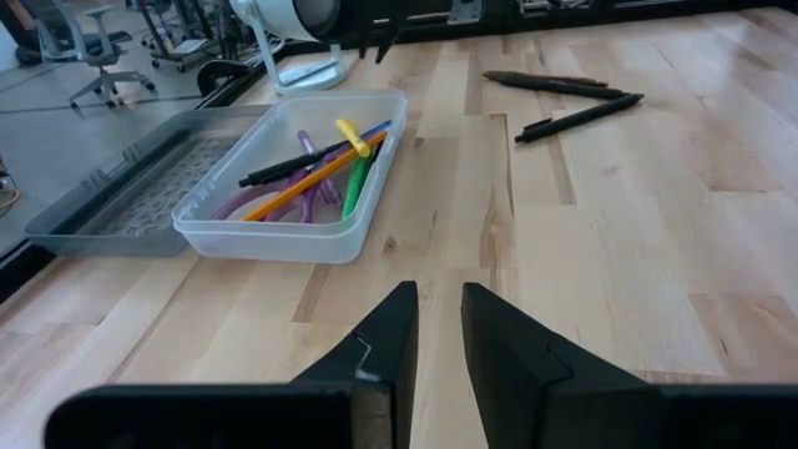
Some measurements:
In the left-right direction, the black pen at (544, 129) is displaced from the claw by 11.5 centimeters right.
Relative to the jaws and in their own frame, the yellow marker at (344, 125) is 6.2 centimeters left, 1.9 centimeters up and 26.9 centimeters forward.
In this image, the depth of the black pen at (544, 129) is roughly 35.8 centimeters.
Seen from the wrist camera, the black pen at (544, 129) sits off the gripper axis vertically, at 1.6 centimeters up.
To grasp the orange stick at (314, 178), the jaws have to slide left.
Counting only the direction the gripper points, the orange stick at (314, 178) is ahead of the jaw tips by 20.8 centimeters.
